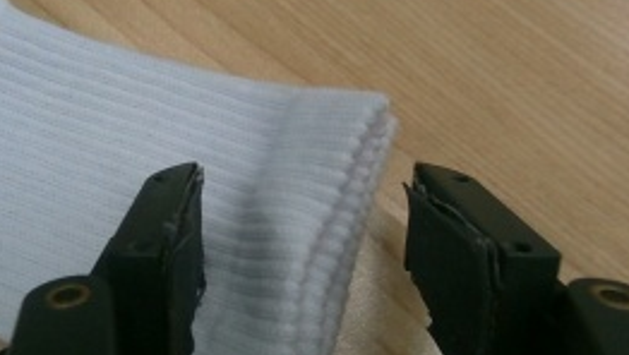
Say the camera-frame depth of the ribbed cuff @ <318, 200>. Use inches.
It's roughly 4.4 inches from the lens.

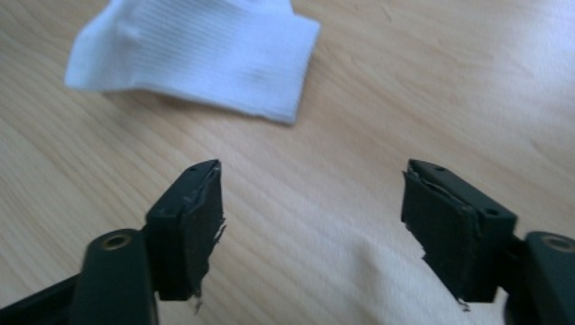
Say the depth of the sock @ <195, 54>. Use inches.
It's roughly 7.5 inches from the lens.

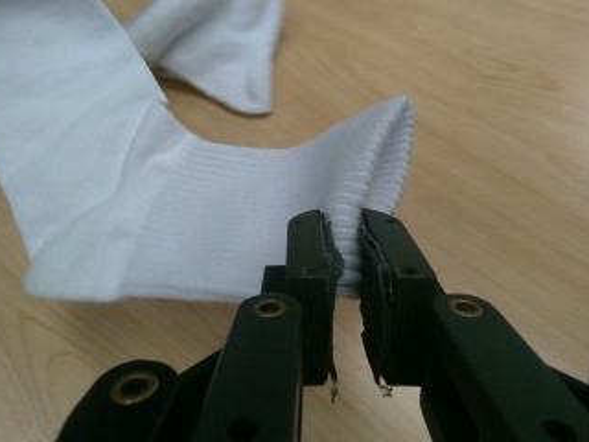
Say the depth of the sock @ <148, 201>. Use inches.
It's roughly 6.5 inches from the lens.

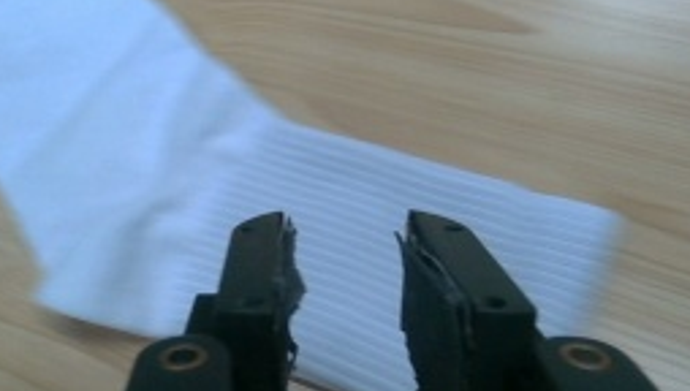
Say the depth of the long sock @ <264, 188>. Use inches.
It's roughly 7.1 inches from the lens.

